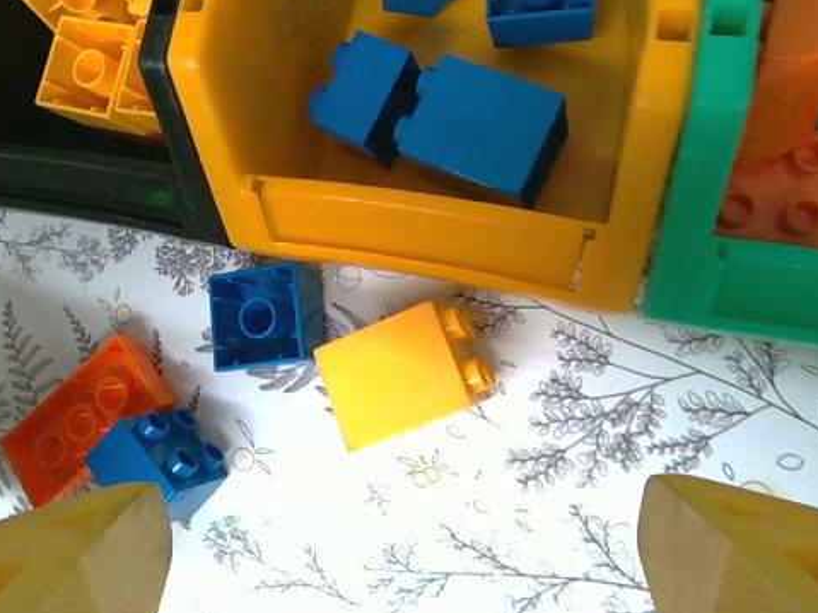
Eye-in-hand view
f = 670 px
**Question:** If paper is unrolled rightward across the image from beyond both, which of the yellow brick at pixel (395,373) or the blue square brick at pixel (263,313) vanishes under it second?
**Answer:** The yellow brick.

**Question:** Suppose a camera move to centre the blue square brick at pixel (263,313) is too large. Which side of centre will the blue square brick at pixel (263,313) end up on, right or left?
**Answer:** Right.

